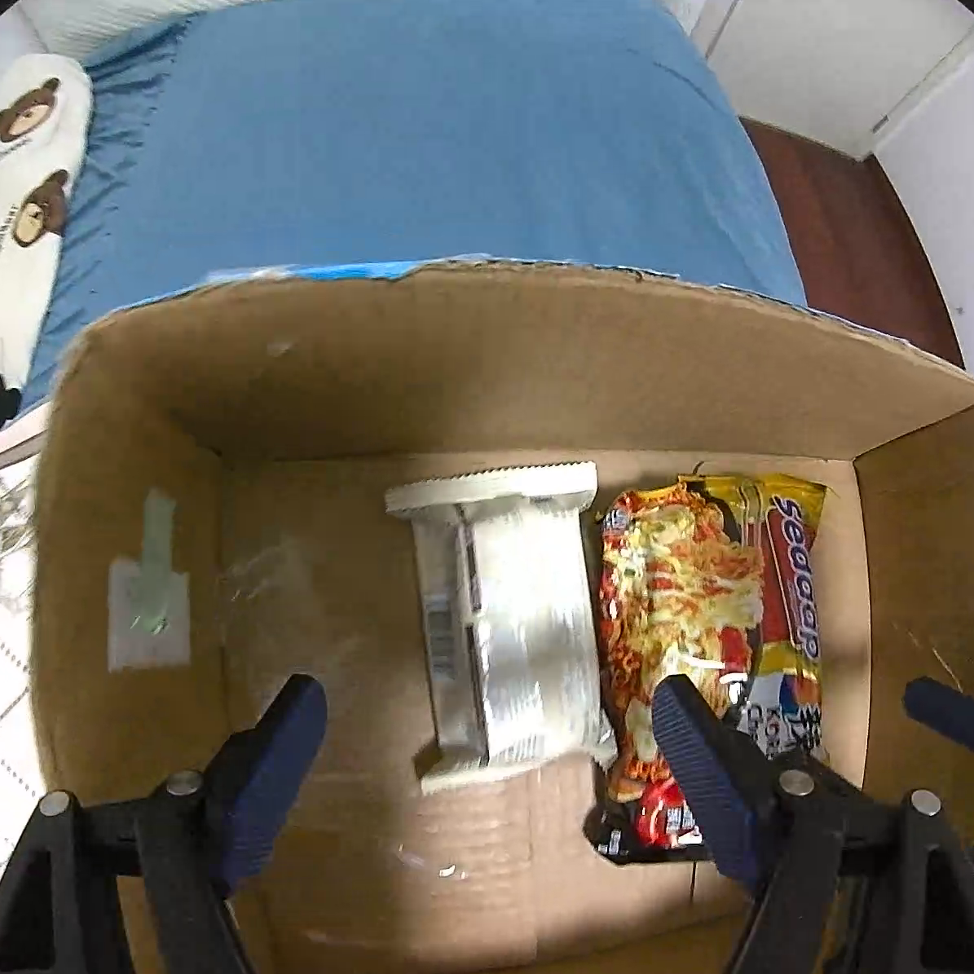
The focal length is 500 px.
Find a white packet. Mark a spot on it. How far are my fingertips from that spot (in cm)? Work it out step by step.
Where the fingertips would meet: pixel (485, 673), depth ≈ 13.1 cm
White packet: pixel (498, 539), depth ≈ 16.5 cm
Forward = object depth - fingertip depth = 16.5 - 13.1 = 3.4 cm
Right of the fingertips ≈ 0.4 cm
Down from the fingertips ≈ -3.6 cm
Distance = √(forward² + right² + down²) = √(3.4² + 0.4² + (-3.6)²) = 5.0 cm
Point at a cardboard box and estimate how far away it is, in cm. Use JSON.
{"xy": [271, 403], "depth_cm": 13.8}
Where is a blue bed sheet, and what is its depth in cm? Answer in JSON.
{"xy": [321, 128], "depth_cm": 51.6}
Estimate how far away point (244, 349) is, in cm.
10.7
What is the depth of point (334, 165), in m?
0.519
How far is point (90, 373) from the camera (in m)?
0.087
